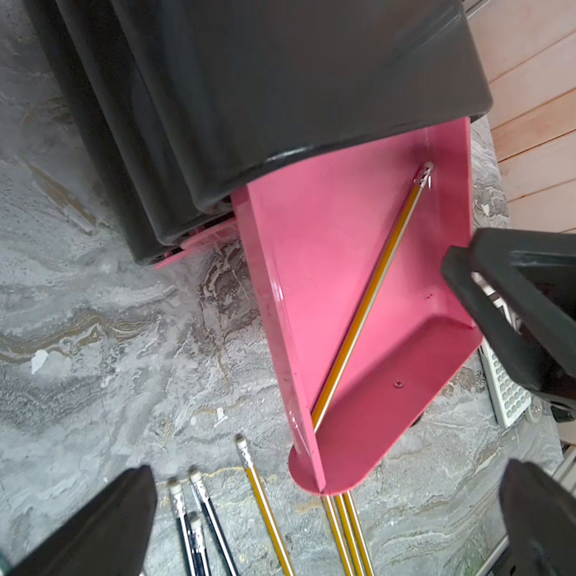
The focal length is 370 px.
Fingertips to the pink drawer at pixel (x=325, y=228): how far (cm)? ~12.9 cm
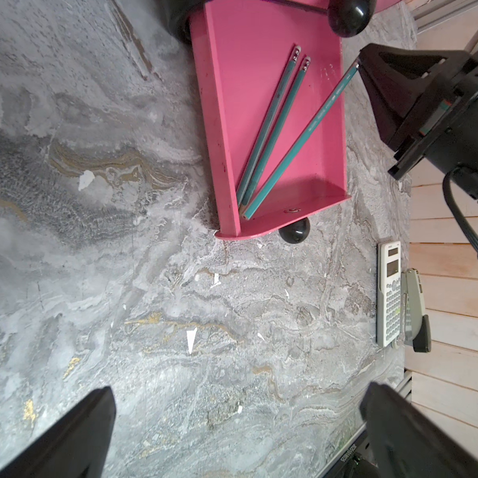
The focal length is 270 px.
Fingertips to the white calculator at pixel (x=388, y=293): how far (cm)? ~44.9 cm
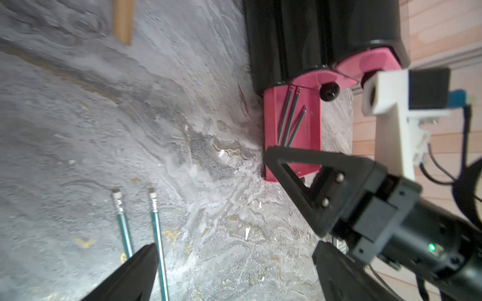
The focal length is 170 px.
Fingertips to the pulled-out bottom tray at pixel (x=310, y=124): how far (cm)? ~34.3 cm
